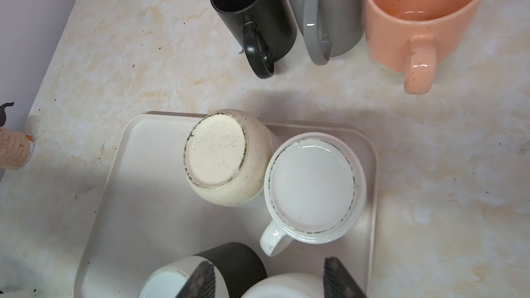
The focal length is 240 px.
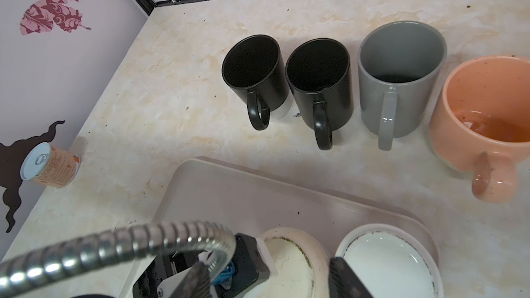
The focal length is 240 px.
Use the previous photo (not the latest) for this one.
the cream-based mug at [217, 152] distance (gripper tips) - 13.7 centimeters
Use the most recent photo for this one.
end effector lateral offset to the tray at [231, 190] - 5.2 centimeters to the left
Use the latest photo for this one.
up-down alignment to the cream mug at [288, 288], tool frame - 10.9 centimeters down
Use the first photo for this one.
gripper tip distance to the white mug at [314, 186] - 10.3 centimeters
